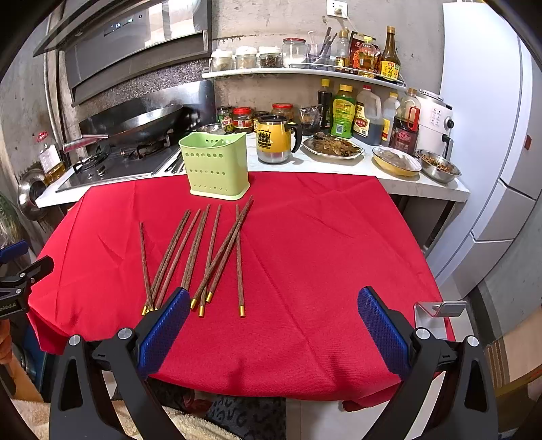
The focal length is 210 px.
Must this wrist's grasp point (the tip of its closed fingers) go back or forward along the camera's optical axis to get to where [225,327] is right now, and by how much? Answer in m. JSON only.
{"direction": "forward", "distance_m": 0.125}

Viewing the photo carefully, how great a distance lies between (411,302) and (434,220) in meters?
0.744

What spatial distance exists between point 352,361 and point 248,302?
16.6cm

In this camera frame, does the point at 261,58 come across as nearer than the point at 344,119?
Yes

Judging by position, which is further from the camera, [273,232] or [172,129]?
[172,129]

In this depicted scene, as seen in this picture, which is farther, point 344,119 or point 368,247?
point 344,119

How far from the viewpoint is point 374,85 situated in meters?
0.645

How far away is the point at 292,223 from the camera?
401 mm

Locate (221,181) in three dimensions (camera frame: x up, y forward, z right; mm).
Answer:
(108, 433, -113)

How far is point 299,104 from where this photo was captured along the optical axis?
781 mm

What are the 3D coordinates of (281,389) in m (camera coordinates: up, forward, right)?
(-0.187, 0.195, 0.009)

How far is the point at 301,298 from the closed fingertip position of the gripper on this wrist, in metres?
0.173

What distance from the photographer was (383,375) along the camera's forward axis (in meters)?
0.193

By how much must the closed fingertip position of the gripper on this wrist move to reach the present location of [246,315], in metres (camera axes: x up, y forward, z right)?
(-0.078, 0.138, -0.038)

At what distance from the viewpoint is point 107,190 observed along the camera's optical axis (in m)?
0.520

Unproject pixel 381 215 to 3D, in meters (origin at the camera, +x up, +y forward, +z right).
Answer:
(0.035, 0.416, 0.239)

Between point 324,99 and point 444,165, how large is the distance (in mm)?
560

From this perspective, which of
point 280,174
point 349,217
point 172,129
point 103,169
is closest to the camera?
point 349,217

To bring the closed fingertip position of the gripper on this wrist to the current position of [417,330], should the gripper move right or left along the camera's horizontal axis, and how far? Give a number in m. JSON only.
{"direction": "right", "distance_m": 0.058}

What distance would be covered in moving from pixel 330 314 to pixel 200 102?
3.116ft

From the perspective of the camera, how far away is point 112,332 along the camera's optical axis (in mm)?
224

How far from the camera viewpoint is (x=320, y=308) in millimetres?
274

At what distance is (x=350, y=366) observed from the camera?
0.210 m

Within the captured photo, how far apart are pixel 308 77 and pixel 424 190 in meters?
0.636

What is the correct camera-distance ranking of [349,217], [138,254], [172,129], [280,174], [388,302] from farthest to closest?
[172,129] > [280,174] > [349,217] > [138,254] > [388,302]

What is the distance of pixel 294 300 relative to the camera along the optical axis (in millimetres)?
284

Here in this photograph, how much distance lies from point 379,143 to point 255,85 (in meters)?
0.591
